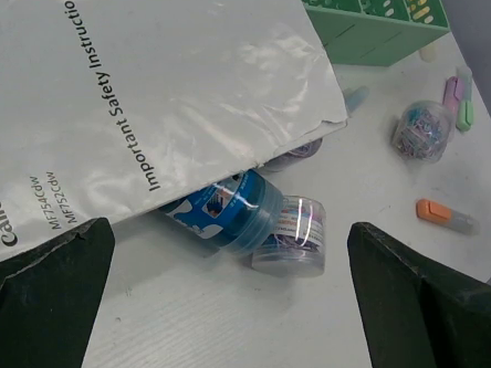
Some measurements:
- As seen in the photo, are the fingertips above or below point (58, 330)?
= above
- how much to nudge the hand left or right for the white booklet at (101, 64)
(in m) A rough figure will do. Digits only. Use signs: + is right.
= -0.08
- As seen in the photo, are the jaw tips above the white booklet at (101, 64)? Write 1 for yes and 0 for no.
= 0
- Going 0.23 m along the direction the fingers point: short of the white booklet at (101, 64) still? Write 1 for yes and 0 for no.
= 0
